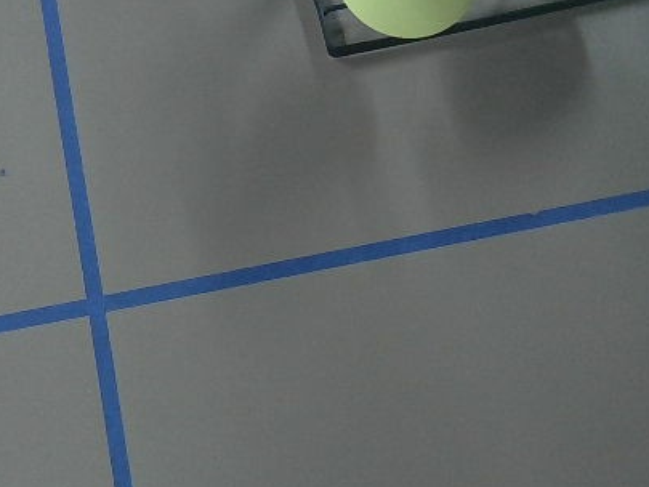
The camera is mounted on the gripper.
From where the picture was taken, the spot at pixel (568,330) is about 45.1 cm away.
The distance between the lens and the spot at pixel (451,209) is 45.7 cm.
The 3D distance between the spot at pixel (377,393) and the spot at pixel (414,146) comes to 15.1 cm.
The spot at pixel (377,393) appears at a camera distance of 44.0 cm.
